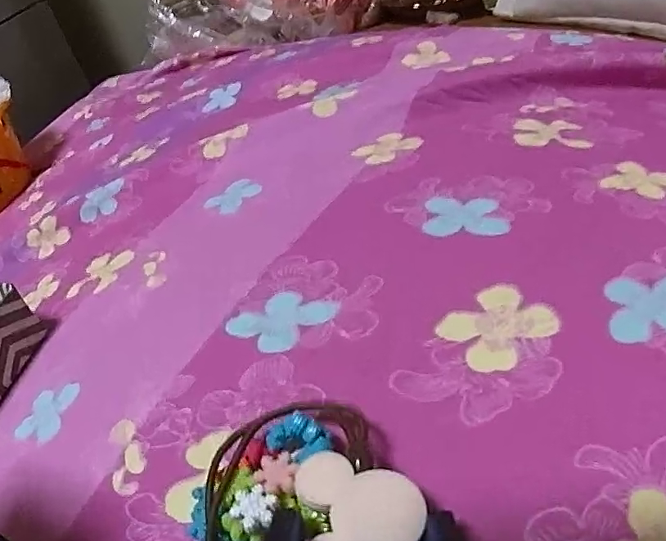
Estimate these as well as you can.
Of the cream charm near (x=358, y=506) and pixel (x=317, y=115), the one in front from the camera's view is the cream charm near (x=358, y=506).
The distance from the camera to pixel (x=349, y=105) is 13.2 inches.
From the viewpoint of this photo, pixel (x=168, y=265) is 10.4 inches away.
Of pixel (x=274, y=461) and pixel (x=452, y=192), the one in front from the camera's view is pixel (x=274, y=461).
